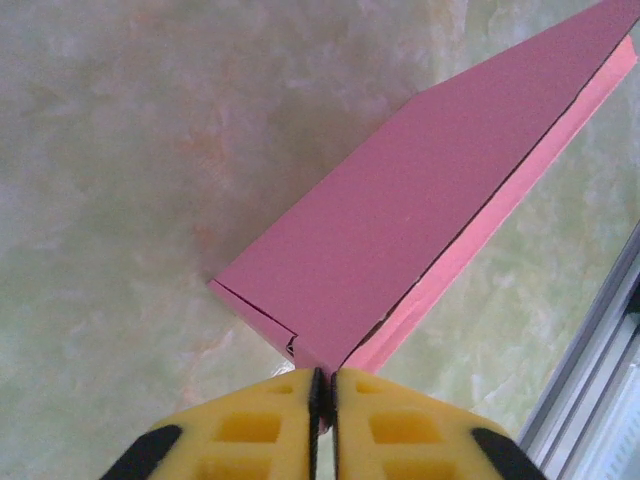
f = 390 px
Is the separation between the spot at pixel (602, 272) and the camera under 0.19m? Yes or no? no
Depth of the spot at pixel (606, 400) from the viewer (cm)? roughly 39.7cm
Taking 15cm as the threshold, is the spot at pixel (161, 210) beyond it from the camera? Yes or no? yes
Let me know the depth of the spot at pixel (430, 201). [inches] roughly 5.2in
